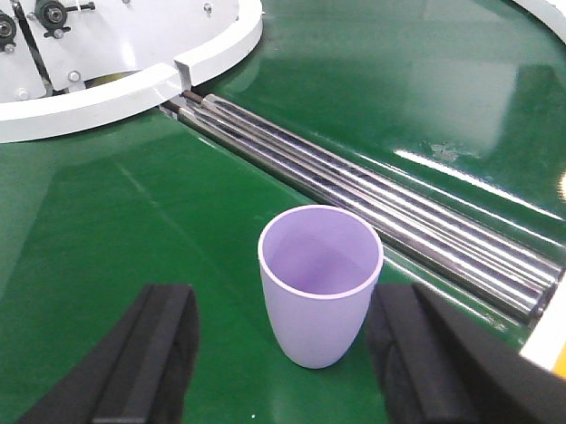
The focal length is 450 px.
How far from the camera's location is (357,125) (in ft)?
1.84

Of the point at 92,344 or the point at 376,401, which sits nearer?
the point at 376,401

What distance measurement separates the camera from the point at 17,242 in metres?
0.42

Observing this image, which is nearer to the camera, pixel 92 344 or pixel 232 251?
pixel 92 344

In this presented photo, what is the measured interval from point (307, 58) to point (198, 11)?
36.4cm

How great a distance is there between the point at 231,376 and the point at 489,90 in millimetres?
514

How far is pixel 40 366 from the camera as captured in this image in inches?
13.25

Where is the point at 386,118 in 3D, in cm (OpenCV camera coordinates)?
(13.3, -12.0, 57.1)

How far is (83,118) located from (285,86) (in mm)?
270

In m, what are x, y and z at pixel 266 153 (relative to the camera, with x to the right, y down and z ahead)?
(-0.020, -0.069, 0.524)

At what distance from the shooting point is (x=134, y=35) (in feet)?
3.28

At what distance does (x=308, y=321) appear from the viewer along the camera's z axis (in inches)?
10.59

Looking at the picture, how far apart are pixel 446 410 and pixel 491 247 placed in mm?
375

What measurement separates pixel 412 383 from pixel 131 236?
38.5 centimetres

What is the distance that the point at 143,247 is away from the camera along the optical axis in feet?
1.37

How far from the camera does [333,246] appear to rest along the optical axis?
12.78 inches

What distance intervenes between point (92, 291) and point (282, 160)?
24.2 cm

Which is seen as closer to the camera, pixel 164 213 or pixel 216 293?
pixel 216 293

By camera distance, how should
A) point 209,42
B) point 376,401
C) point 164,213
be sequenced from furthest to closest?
1. point 209,42
2. point 164,213
3. point 376,401

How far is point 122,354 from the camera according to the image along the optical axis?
0.09 m

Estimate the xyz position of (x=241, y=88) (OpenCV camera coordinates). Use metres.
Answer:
(-0.059, -0.177, 0.633)

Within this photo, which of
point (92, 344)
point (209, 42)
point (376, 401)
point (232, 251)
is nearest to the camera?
point (376, 401)

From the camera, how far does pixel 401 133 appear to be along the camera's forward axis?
0.54m
